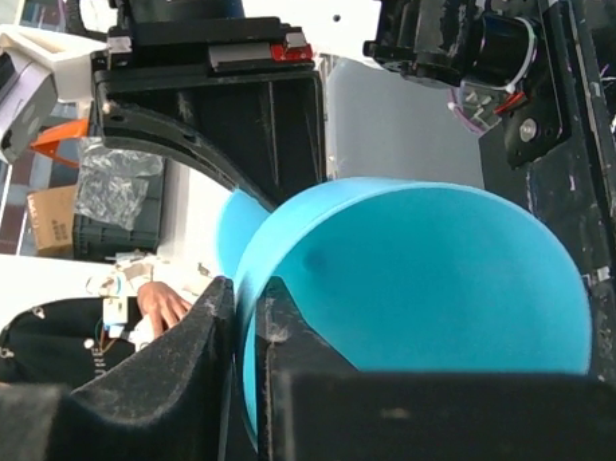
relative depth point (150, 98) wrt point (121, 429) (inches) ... 8.3
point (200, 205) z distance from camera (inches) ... 89.6
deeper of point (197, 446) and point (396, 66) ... point (396, 66)
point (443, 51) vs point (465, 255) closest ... point (465, 255)
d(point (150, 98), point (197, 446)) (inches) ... 8.4
